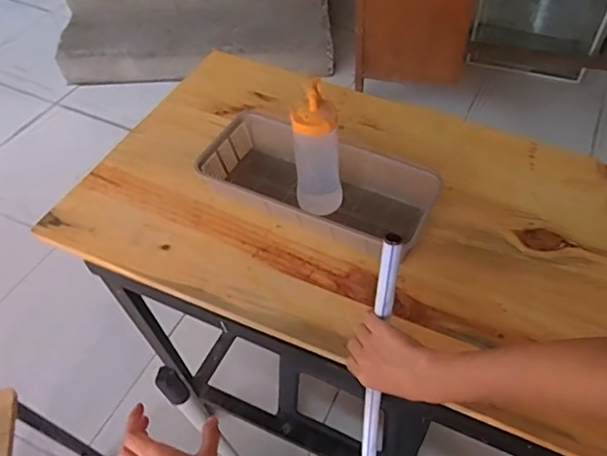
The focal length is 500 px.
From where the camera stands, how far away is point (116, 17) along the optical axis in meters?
2.128

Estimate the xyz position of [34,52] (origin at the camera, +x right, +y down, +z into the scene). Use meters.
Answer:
(-1.098, -0.734, 2.274)

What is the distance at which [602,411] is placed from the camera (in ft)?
1.142

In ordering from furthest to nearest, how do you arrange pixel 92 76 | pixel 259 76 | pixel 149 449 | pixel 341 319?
1. pixel 92 76
2. pixel 259 76
3. pixel 341 319
4. pixel 149 449

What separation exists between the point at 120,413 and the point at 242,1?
5.233ft

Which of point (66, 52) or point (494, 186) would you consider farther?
point (66, 52)

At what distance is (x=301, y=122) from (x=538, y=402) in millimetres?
415

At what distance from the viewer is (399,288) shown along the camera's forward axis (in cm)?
67.9

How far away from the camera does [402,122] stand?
0.845 metres

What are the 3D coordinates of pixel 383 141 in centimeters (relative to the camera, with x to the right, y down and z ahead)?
(14.6, -15.2, 87.4)

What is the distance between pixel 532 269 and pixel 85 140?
74.41 inches

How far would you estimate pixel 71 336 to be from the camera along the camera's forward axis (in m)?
1.455

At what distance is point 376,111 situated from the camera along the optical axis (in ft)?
2.894

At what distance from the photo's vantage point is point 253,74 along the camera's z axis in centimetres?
99.1

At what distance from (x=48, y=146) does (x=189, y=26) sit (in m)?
0.721

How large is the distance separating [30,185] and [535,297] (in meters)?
1.850

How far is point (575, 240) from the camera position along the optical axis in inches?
27.97

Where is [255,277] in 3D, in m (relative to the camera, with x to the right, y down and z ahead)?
(-0.061, 0.068, 0.707)

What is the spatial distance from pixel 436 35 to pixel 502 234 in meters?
1.275

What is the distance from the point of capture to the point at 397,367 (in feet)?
1.565

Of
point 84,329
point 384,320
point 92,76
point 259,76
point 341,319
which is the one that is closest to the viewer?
point 384,320

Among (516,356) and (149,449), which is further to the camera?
(149,449)

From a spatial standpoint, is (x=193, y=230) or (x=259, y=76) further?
(x=259, y=76)
